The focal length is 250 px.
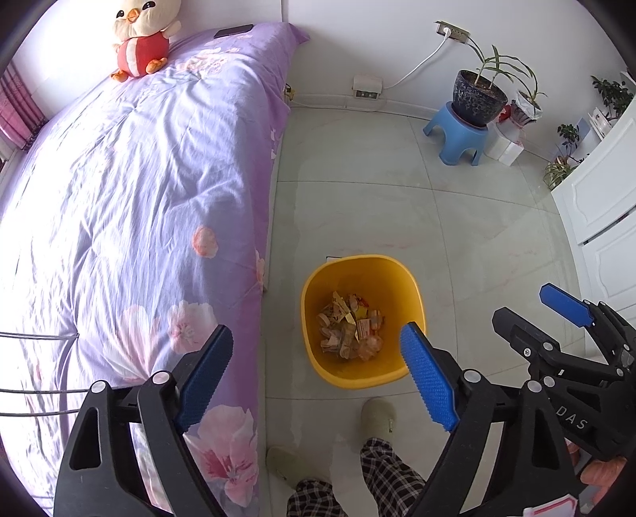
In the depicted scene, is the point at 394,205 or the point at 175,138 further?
the point at 394,205

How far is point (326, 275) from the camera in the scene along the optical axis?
45.1 centimetres

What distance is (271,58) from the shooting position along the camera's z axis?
51.8cm

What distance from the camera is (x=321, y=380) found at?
2.251ft

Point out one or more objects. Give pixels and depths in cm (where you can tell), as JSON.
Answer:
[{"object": "yellow waste bin", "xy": [360, 261], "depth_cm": 43.2}, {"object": "plush chick", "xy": [139, 40]}, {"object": "purple flowered quilt", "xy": [139, 199], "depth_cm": 33.2}, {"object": "white cabinet", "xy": [596, 199]}]

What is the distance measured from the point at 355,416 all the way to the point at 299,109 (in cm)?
136.8

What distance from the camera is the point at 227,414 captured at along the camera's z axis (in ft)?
0.88

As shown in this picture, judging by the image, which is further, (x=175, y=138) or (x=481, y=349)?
(x=481, y=349)

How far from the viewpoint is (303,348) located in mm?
719

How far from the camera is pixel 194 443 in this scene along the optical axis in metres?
0.22

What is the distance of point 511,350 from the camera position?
70.0 centimetres

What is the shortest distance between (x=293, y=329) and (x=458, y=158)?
105.0 centimetres

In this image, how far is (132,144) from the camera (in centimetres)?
41.4

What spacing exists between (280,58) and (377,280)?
28.80 inches

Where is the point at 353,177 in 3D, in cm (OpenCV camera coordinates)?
(14.7, -33.9, 94.0)

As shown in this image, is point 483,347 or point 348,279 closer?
point 348,279

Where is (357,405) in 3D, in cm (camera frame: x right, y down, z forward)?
(12.7, 44.8, 65.7)

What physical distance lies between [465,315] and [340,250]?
518 mm
